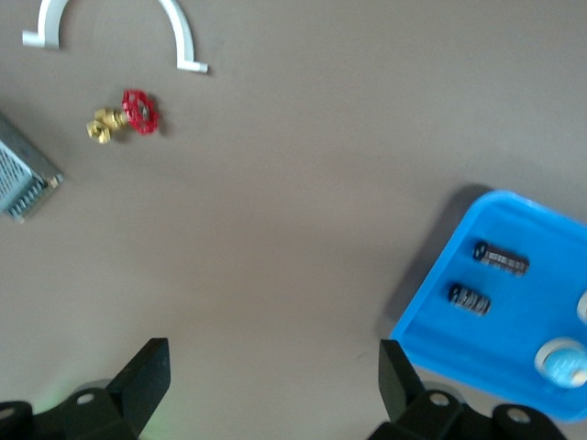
(1) Ignoring left-right and up-down, how far ahead of the fingers along the gripper's pointing direction is the electrolytic capacitor at column 486, row 252? Roughly is fine. Write numbers in words.
Solution: Twenty-eight centimetres.
(2) Do I correct left or right to get aligned with the electrolytic capacitor at column 486, row 252?
Solution: Right.
